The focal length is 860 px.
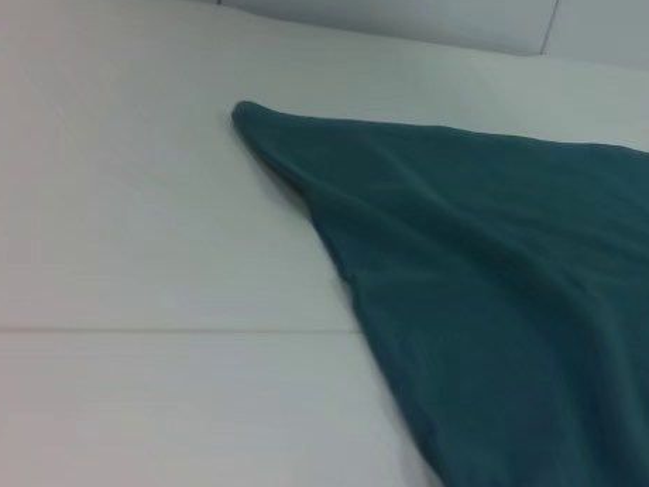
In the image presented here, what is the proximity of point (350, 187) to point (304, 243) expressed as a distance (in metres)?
0.085

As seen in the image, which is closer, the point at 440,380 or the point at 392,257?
the point at 440,380

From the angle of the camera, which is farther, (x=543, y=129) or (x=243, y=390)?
(x=543, y=129)

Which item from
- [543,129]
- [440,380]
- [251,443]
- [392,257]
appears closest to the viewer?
[251,443]

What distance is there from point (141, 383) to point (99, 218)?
0.448ft

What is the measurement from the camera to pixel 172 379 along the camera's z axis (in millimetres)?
351

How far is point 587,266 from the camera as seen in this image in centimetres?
51.4

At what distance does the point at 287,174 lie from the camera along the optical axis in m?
0.537

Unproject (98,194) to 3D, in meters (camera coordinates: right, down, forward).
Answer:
(-0.124, -0.027, 0.479)

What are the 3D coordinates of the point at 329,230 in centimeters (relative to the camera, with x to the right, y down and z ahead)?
(0.3, -0.7, 49.0)

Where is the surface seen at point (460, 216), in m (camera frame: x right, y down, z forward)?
(0.085, -0.017, 0.531)

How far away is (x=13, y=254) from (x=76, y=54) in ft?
1.012

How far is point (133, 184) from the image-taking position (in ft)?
1.634

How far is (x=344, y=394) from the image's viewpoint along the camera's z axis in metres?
0.364

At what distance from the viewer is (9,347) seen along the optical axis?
1.147ft

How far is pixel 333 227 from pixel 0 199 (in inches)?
6.95

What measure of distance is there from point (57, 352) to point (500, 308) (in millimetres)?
219

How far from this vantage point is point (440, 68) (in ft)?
2.855

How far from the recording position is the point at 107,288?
1.311ft

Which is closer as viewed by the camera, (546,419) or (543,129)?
(546,419)

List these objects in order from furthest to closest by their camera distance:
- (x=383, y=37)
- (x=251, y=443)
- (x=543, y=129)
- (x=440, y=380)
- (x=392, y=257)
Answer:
(x=383, y=37) > (x=543, y=129) > (x=392, y=257) > (x=440, y=380) > (x=251, y=443)

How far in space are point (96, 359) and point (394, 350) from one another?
0.131 meters

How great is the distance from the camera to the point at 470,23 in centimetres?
98.1
